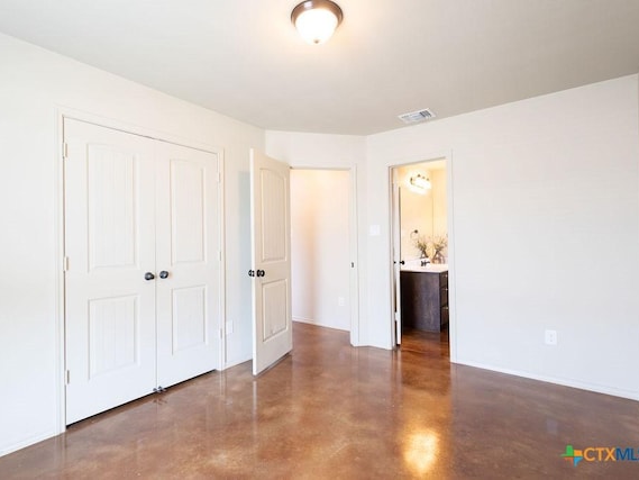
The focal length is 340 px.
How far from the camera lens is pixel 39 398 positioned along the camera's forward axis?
202 cm

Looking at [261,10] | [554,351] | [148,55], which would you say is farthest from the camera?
[554,351]

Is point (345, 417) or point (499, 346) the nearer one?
point (345, 417)

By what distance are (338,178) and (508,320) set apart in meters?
2.64

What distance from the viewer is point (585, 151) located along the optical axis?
2.80 metres

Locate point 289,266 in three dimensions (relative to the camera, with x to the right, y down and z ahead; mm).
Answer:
(-334, 292, 3715)

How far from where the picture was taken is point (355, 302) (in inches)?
155

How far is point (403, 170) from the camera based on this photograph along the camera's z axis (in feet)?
16.3

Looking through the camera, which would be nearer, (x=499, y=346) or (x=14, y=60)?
(x=14, y=60)

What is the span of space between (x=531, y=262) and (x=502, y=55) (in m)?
1.68

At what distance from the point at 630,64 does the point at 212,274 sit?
11.6 ft

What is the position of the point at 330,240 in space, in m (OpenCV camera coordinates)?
(0.15, 0.00, 4.81)

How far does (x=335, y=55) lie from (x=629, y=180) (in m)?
2.35

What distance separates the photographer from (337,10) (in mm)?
1763

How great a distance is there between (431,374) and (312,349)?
1.30 metres

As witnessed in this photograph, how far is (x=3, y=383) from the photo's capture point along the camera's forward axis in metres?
1.88

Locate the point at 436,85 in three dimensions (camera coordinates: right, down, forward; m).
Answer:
(0.90, -1.19, 2.72)

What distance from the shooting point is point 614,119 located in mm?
2696

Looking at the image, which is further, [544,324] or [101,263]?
[544,324]

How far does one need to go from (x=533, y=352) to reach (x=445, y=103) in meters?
2.26

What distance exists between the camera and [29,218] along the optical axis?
1991 mm

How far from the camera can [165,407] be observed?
8.09 ft

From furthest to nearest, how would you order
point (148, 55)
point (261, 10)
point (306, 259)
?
1. point (306, 259)
2. point (148, 55)
3. point (261, 10)
